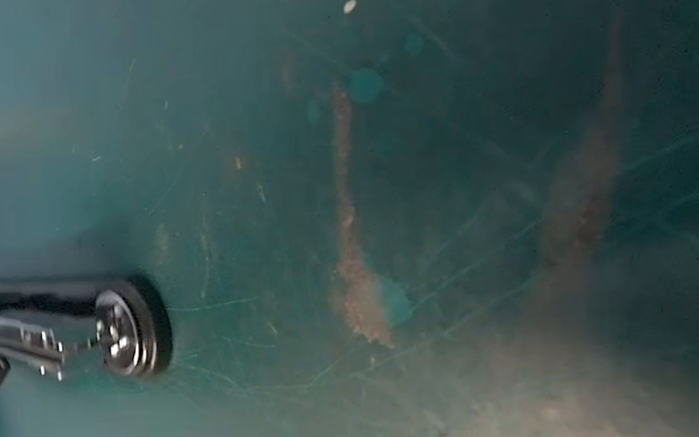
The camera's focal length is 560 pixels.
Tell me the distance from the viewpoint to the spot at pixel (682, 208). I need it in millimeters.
102 millimeters.

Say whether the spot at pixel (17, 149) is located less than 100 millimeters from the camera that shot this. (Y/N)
N.

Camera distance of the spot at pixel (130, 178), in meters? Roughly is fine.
0.18 meters.

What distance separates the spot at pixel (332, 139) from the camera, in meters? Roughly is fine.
0.14 meters.

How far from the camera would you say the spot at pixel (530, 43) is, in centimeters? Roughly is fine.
11 centimeters.

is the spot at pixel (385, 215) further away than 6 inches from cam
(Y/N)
N.

